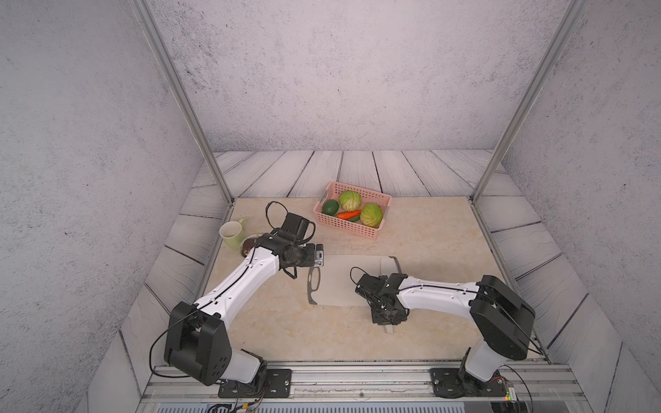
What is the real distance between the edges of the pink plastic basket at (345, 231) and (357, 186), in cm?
23.0
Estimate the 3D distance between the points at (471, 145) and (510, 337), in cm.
83.4
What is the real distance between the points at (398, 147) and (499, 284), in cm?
71.2
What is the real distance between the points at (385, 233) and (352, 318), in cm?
38.5
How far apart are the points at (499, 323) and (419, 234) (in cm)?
66.8
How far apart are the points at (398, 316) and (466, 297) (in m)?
0.317
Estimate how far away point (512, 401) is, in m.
0.712
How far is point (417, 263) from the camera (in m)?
1.013
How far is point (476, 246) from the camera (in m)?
1.063
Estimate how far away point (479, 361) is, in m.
0.586
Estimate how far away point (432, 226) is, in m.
1.128
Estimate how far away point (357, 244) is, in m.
1.073
